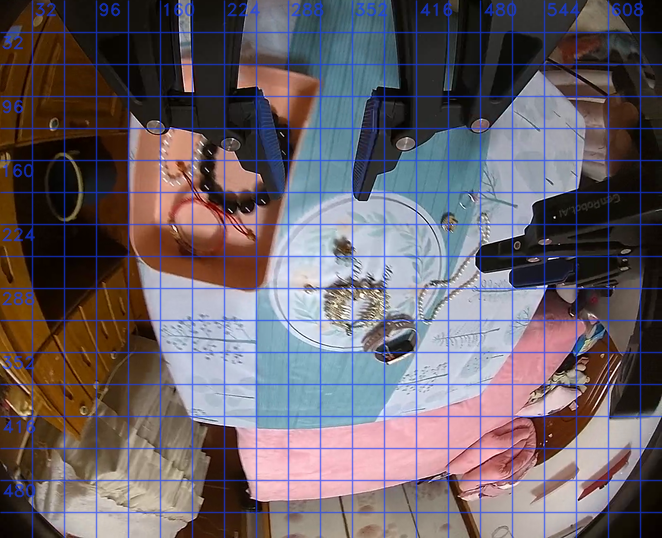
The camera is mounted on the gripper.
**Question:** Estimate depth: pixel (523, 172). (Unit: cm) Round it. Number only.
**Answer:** 24

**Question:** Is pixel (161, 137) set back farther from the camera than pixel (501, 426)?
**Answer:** No

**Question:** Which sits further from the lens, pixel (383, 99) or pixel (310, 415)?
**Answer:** pixel (310, 415)

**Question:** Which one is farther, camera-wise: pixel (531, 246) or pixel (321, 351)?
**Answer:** pixel (321, 351)

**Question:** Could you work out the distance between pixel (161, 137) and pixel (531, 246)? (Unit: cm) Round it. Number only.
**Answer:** 28

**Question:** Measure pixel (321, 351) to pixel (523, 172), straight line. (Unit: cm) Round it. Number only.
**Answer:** 36

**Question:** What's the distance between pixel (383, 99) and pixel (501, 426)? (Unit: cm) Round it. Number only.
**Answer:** 206

